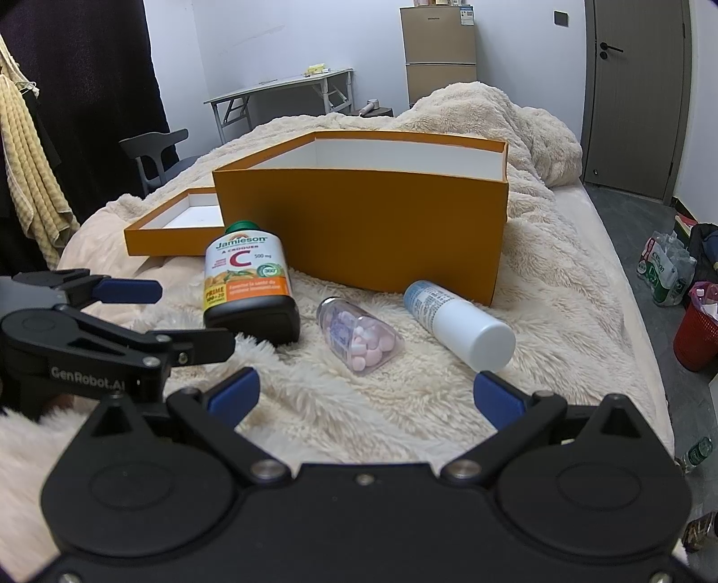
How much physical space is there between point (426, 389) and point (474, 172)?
333mm

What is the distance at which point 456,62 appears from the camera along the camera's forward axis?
4.489 feet

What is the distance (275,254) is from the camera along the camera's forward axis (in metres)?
0.266

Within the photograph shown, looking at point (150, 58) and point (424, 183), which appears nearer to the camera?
point (424, 183)

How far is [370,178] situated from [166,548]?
270 millimetres

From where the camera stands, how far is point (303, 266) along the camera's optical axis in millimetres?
348

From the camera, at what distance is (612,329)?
0.305 meters

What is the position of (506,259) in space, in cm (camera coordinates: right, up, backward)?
(16.6, 4.6, -37.5)

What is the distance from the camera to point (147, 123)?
5.426 ft

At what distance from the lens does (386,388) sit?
21.1cm

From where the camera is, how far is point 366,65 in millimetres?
1833

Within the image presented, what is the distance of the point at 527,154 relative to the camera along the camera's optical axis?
624 millimetres

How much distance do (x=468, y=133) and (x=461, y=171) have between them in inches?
11.45

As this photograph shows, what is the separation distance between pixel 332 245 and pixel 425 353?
145 mm

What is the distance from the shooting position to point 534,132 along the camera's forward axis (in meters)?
0.725

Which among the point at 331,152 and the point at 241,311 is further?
the point at 331,152

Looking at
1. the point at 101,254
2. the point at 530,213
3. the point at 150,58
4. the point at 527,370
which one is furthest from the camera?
the point at 150,58

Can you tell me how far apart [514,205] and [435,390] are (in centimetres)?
39.5

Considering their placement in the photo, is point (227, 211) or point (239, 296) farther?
point (227, 211)

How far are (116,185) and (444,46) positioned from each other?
78.43 inches

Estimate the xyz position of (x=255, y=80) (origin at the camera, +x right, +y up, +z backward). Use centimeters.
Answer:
(-86.2, 167.7, -208.3)

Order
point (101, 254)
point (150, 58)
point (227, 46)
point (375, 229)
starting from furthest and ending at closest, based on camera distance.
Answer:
point (227, 46)
point (150, 58)
point (101, 254)
point (375, 229)

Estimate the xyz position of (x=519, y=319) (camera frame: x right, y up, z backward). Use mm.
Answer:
(135, -19, -276)
